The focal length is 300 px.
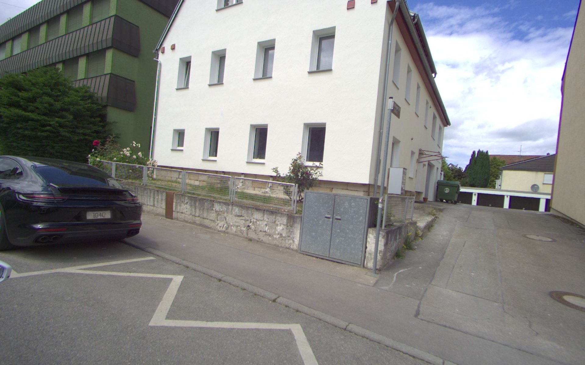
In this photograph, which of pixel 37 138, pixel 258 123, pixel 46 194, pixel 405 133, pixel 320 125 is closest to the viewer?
pixel 46 194

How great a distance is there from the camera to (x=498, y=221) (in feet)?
35.1

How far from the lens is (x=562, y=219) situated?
39.2 feet

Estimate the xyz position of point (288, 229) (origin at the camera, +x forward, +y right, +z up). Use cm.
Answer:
(631, -12, -79)

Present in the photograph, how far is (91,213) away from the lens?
15.1 feet

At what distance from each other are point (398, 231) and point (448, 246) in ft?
7.07

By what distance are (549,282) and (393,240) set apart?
284 centimetres

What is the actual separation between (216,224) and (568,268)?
302 inches

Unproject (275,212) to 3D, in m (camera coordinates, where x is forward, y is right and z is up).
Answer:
(6.49, -0.40, -0.46)

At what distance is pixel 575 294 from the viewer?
196 inches

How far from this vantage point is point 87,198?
4.61 meters

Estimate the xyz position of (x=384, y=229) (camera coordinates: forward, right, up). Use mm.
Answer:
(5366, 1609, -672)

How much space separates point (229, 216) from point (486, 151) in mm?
49052

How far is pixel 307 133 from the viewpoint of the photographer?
9355 millimetres

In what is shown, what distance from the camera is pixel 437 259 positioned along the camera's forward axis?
6.20 m

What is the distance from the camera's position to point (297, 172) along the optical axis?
7.85 m

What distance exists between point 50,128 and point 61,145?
788mm

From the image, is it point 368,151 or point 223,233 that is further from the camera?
point 368,151

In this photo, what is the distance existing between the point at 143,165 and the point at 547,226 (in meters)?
14.4

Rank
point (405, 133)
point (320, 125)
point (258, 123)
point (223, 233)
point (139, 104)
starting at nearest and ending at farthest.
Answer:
point (223, 233) < point (320, 125) < point (258, 123) < point (405, 133) < point (139, 104)

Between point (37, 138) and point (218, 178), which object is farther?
point (37, 138)

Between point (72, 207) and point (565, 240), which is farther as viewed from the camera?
point (565, 240)

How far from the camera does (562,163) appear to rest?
13461 mm
